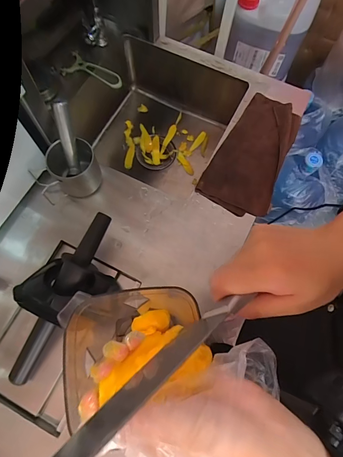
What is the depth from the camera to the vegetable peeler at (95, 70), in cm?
72.8
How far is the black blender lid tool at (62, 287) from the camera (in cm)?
51.6
